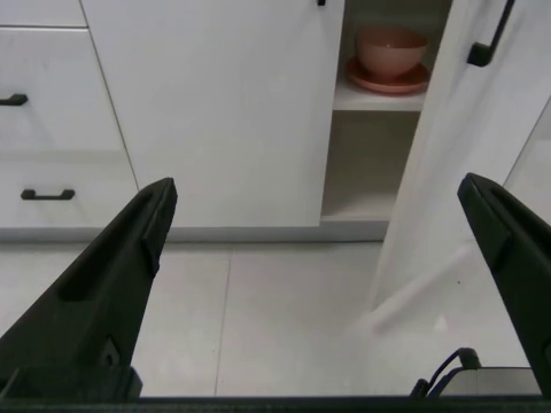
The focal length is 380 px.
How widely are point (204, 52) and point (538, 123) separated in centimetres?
60.7

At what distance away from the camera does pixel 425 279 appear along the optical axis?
87.8 cm

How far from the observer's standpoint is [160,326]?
79.9 centimetres

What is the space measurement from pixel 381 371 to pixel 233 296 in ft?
1.15

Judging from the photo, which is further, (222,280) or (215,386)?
(222,280)

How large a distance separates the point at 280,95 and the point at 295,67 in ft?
0.18

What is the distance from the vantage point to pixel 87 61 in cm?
62.4

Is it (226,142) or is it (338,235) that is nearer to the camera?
(226,142)

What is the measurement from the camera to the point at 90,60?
0.62 meters

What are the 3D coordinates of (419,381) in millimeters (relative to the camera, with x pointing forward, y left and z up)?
(575, -227, -276)

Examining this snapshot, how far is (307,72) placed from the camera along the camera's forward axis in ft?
2.10

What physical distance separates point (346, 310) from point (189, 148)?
18.76 inches

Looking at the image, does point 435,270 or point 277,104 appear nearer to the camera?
point 277,104

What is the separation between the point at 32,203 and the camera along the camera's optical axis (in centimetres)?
82.8

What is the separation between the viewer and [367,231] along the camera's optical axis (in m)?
0.95

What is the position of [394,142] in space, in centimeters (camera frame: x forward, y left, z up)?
(104.8, -33.7, 17.9)

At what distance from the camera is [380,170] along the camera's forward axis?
3.205ft

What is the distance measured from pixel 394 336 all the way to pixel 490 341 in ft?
0.67

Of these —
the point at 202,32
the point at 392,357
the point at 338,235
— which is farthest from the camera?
the point at 338,235

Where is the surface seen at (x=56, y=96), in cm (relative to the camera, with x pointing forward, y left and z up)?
(66.4, 37.2, 18.7)

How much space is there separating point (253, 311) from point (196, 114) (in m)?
0.43

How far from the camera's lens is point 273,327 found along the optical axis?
796 millimetres

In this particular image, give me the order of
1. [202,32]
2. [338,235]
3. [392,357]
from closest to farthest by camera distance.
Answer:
[202,32] < [392,357] < [338,235]
